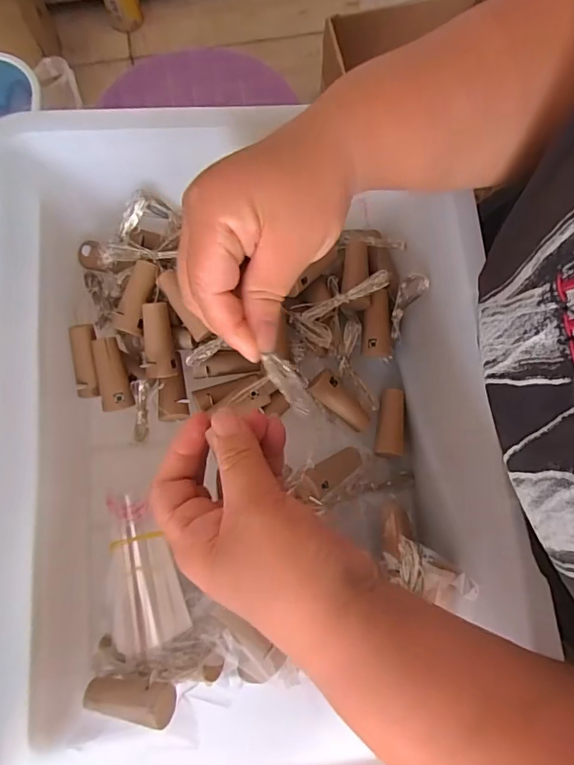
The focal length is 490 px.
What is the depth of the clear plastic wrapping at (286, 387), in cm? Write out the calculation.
Opposite edges: (263, 355), (310, 411)
Physical span ≈ 3.8 cm
Span in the image = √((310 - 263)² + (411 - 355)²) = 73 px
Distance from the camera = focal length · physical span / span in the image = 490 · 3.8 / 73 = 25.5 cm
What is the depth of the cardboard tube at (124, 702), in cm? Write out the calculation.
Opposite edges: (86, 687), (175, 709)
Physical span ≈ 5.2 cm
Span in the image = √((175 - 86)² + (709 - 687)²) = 92 px
Distance from the camera = focal length · physical span / span in the image = 490 · 5.2 / 92 = 27.7 cm
